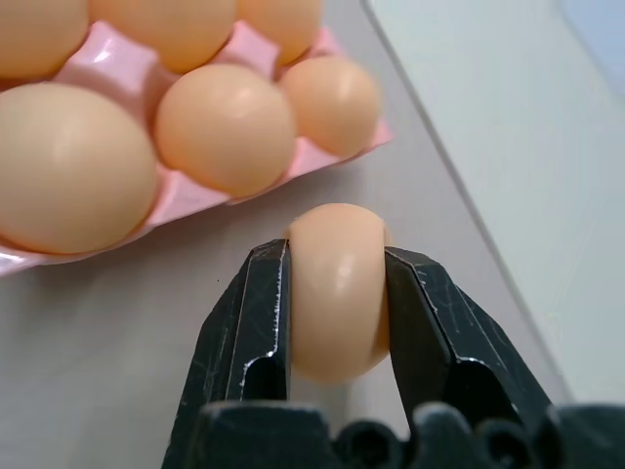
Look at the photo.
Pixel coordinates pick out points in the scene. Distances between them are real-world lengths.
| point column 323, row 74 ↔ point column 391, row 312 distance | 3 in |
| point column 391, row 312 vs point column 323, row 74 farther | point column 323, row 74 |
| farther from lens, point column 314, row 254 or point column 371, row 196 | point column 371, row 196 |
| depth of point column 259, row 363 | 2 in |
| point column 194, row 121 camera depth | 4 in |
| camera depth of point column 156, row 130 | 4 in |
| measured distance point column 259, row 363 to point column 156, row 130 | 3 in |
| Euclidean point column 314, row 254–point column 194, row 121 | 2 in |
